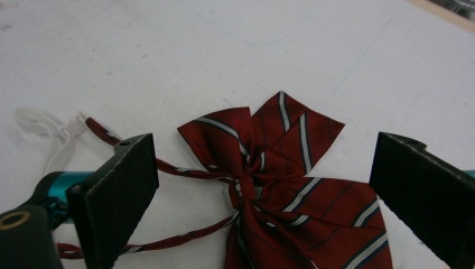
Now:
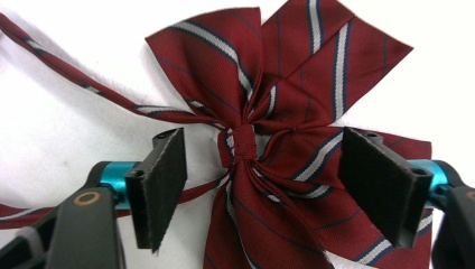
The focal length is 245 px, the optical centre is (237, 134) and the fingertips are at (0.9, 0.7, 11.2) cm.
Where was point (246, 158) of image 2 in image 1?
[249, 198]
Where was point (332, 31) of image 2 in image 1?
[295, 118]
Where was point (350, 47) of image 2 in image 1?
[308, 126]
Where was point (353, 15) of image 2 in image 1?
[307, 108]
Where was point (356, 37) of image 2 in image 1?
[311, 120]
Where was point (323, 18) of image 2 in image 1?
[289, 111]
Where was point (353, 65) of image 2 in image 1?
[312, 137]
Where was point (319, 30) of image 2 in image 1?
[287, 118]
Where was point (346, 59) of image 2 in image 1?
[307, 134]
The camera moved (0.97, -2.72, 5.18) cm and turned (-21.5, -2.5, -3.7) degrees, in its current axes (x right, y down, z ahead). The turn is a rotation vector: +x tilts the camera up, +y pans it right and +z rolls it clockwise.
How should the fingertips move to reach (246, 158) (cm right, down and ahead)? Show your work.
Match in image 1: (249, 198)
Lens distortion: small
Without the rotation = (249, 198) rotated by (21.5, 2.5, 3.7) degrees = (258, 106)
Parallax in y = 106 - 158 = -52 px
Pixels from centre = 106 - 134 = -28 px
Depth = (focal length * move down - pixels from centre * move ahead) / parallax = (245 * (-2.72) - (-28) * 5.18) / (-52) = (-666.4 - (-145.04)) / (-52) = -521.36 / (-52) = 10.0 cm
Right of the camera = (x - centre x) * depth / focal length = (246 - 237) * 10.0 / 245 = 0.4 cm
Down from the camera = (y - centre y) * depth / focal length = (158 - 134) * 10.0 / 245 = 1.0 cm
Offset = (right, down, depth) - fingertips = (0.4, 1.0, 10.0) - (0.9, 0.7, 11.2) = (-0.5, 0.3, -1.2) cm
Between the fingers? yes
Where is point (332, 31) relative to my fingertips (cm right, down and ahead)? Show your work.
Match in image 1: (295, 118)
Lens distortion: small
Without the rotation = (295, 118) rotated by (21.5, 2.5, 3.7) degrees = (317, 23)
Parallax in x = 317 - 332 = -15 px
Pixels from centre = 317 - 237 = 80 px
Depth = (focal length * move right - pixels from centre * move ahead) / parallax = (245 * 0.97 - 80 * 5.18) / (-15) = (237.65 - 414.4) / (-15) = -176.75 / (-15) = 11.8 cm
Right of the camera = (x - centre x) * depth / focal length = (332 - 237) * 11.8 / 245 = 4.6 cm
Down from the camera = (y - centre y) * depth / focal length = (31 - 134) * 11.8 / 245 = -5.0 cm
Offset = (right, down, depth) - fingertips = (4.6, -5.0, 11.8) - (0.9, 0.7, 11.2) = (3.7, -5.7, 0.6) cm
Between the fingers? no
